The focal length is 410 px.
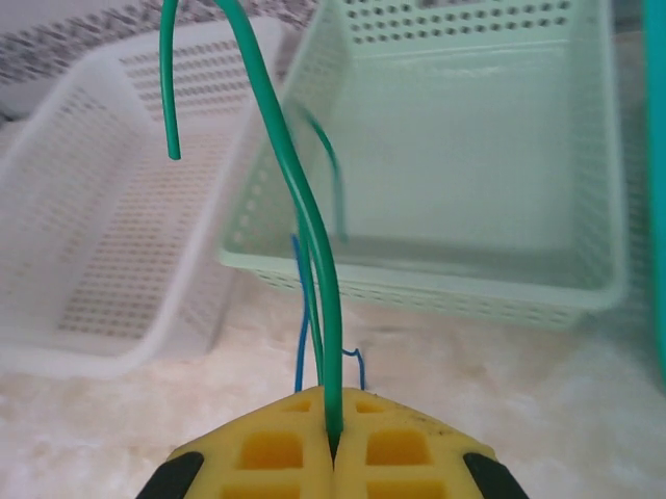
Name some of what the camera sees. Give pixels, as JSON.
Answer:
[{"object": "green cable", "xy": [302, 198]}]

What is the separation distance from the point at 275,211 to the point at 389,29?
0.824 feet

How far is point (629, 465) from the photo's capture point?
0.234 metres

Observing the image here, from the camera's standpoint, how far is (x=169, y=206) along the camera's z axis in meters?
0.443

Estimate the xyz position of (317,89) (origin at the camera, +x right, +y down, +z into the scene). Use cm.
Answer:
(-1.6, -16.7, 41.5)

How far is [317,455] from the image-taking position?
0.208 ft

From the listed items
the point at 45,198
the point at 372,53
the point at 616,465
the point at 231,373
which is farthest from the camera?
the point at 372,53

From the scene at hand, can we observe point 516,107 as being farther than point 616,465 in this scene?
Yes

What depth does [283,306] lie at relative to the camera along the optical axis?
34.9cm

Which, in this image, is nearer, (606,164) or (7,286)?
(606,164)

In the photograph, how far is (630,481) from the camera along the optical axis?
0.756 feet

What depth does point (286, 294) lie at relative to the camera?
354mm

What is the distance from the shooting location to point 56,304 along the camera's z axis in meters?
0.411

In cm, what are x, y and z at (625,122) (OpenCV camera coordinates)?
(24.7, -11.1, 34.2)

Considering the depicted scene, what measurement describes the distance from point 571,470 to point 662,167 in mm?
177

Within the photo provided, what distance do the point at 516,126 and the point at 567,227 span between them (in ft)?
0.375

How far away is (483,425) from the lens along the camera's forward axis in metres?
0.264

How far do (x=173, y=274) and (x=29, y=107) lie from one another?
525 mm
